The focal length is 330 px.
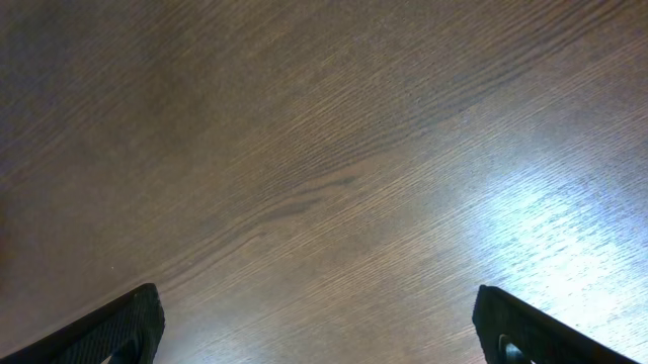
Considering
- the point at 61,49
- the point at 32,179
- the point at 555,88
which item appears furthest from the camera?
the point at 32,179

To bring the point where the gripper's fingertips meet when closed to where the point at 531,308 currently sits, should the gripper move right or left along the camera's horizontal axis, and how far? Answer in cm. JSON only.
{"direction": "right", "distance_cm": 4.9}

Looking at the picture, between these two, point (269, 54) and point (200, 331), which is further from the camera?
point (200, 331)

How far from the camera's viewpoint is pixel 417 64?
10.49 inches

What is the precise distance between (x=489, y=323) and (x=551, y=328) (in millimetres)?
22

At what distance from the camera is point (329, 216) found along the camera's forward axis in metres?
0.300

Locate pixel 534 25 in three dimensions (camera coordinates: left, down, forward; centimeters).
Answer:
(-16.6, -12.1, 25.3)

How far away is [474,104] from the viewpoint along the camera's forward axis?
269mm

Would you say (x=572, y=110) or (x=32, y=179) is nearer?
(x=572, y=110)

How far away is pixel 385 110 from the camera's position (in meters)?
0.276

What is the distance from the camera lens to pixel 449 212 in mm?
290

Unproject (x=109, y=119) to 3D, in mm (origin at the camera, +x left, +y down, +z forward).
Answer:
(193, -56, 298)

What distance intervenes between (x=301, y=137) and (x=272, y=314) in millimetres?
179

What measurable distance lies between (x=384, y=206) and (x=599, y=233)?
7.38 inches

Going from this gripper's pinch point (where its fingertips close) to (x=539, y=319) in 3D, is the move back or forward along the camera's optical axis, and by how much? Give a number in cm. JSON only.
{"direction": "back", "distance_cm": 2.4}

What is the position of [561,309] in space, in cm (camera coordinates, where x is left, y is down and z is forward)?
(-22.2, 11.9, 30.0)

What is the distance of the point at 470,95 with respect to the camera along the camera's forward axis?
0.268 m

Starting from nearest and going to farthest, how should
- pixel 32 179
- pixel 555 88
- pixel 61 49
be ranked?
1. pixel 555 88
2. pixel 61 49
3. pixel 32 179

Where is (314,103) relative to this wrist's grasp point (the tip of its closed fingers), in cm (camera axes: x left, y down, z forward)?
(0.6, -10.1, 18.5)

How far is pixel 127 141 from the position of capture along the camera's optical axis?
301 mm

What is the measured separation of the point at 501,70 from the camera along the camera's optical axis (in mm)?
262

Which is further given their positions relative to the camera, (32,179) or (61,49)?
(32,179)

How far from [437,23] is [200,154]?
0.229m

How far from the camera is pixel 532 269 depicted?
294mm

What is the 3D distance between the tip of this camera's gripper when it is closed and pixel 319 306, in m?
0.242

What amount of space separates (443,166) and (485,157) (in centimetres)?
3.5

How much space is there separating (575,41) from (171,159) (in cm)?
35.0
